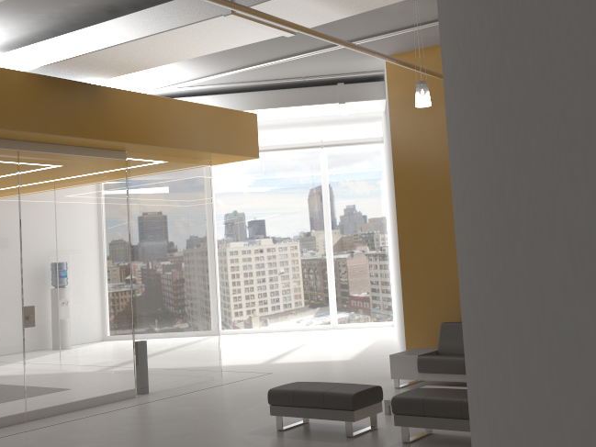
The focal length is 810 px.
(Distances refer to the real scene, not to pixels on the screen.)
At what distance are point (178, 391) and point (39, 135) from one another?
3994mm

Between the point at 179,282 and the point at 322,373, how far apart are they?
8.26 feet

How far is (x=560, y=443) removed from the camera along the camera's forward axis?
164 cm

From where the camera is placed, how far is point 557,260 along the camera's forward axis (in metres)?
1.54

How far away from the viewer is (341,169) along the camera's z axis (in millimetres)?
19679

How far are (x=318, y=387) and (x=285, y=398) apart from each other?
343 mm

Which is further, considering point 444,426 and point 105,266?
point 105,266

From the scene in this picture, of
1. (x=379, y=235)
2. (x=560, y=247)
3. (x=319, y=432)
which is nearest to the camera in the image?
(x=560, y=247)

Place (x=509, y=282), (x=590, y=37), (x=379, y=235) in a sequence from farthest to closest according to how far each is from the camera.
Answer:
(x=379, y=235) → (x=509, y=282) → (x=590, y=37)

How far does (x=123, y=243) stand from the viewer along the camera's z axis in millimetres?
10835

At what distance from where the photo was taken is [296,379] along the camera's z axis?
11621mm

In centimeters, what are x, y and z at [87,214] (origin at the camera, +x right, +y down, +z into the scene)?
(-269, -12, 1037)

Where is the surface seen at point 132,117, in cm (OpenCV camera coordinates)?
(-214, -137, 1044)

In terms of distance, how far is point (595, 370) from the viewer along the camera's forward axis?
4.36ft

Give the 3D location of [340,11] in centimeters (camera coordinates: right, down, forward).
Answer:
(41, -204, 778)

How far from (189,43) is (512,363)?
6.99m

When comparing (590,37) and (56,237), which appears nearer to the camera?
(590,37)

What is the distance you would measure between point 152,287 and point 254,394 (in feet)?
6.76

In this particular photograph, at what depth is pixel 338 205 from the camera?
1966 centimetres

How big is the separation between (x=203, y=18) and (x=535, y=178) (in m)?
6.51

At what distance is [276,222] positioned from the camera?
19.8 m

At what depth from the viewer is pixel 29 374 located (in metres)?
9.50

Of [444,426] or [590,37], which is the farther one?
[444,426]
